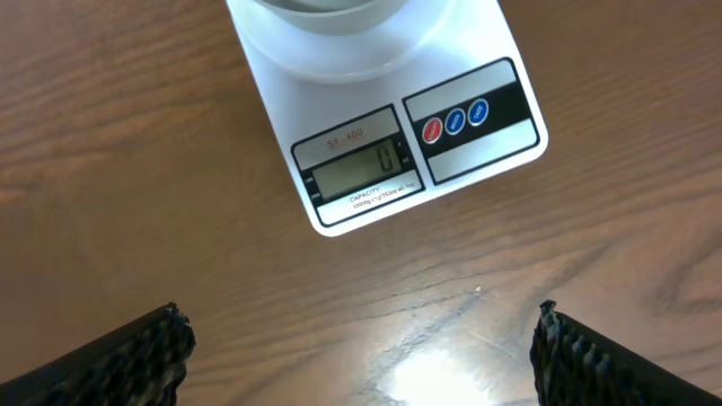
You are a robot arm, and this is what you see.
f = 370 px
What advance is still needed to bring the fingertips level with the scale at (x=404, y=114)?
14.9 cm
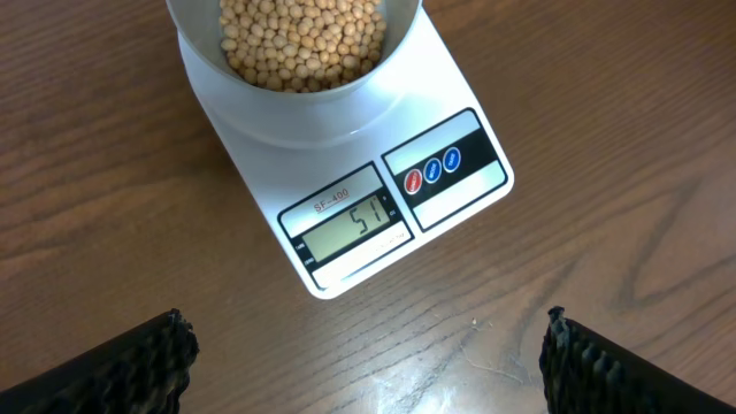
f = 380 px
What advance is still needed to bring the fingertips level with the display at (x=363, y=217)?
13.3 cm
